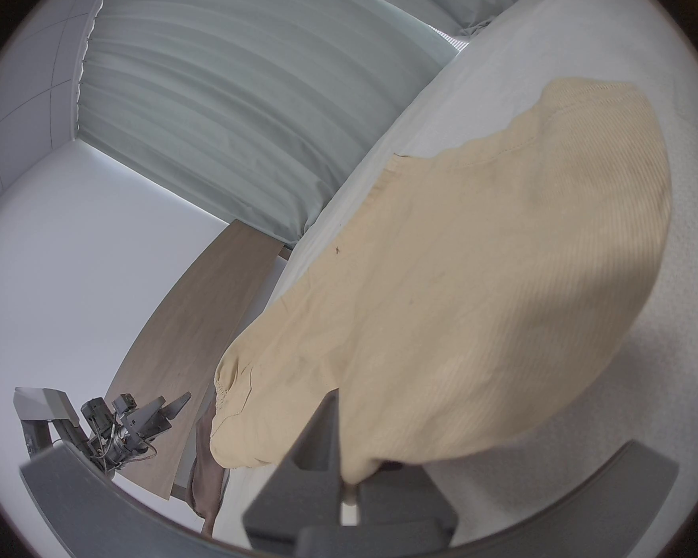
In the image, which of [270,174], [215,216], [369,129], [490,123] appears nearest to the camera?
[490,123]

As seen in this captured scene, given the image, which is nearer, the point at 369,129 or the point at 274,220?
the point at 369,129

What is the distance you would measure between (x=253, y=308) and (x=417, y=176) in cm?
105.1

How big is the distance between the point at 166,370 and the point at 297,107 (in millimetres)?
1318

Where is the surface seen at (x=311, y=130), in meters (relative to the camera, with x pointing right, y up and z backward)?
(-0.183, 0.734, -0.875)

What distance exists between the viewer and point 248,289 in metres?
1.051

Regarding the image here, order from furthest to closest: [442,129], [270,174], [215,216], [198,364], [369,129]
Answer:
[215,216] → [270,174] → [369,129] → [198,364] → [442,129]

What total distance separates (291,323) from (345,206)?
371 millimetres

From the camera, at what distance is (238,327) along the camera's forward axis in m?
0.912

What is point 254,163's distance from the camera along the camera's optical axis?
100.5 cm

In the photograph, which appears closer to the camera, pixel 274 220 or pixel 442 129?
pixel 442 129

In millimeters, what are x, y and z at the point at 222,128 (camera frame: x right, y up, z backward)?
(-693, 830, -863)

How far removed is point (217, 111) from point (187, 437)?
150.7 cm

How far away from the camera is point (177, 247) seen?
993mm

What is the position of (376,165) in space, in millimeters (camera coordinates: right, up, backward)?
(66, 269, -450)

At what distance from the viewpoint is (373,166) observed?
1.566 ft

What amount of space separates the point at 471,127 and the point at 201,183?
148.8 centimetres

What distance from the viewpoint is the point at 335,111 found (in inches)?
31.55

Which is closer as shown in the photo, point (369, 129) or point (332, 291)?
point (332, 291)

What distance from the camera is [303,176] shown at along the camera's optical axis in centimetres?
103.5

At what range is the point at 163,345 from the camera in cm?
67.6

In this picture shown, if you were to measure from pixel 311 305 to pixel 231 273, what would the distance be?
104.4cm

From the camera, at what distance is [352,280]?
0.189m
